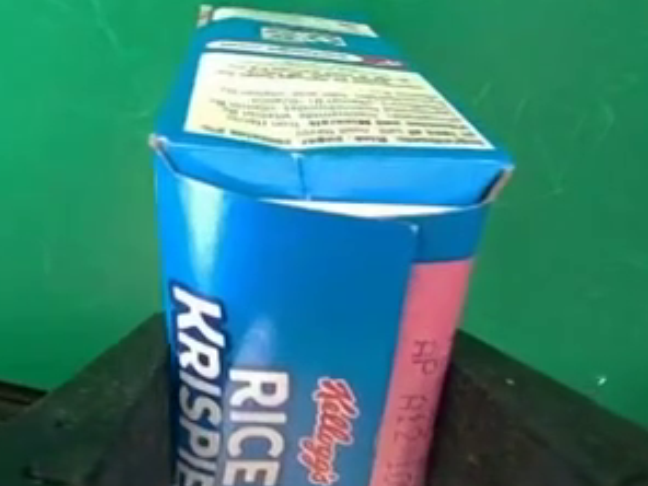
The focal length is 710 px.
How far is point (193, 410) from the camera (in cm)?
8.8
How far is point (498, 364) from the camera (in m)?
0.085
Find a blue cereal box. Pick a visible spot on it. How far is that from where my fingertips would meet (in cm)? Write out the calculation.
Where the fingertips would meet: at (295, 342), depth: about 11.0 cm
Blue cereal box: at (333, 176), depth: about 7.7 cm
Ahead = object depth - fingertip depth = 7.7 - 11.0 = -3.3 cm
Right of the fingertips: about 0.1 cm
Down from the fingertips: about -2.4 cm
Straight-line distance = sqrt(ahead^2 + right^2 + down^2) = sqrt((-3.3)^2 + 0.1^2 + (-2.4)^2) = 4.1 cm
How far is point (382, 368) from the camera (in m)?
0.085
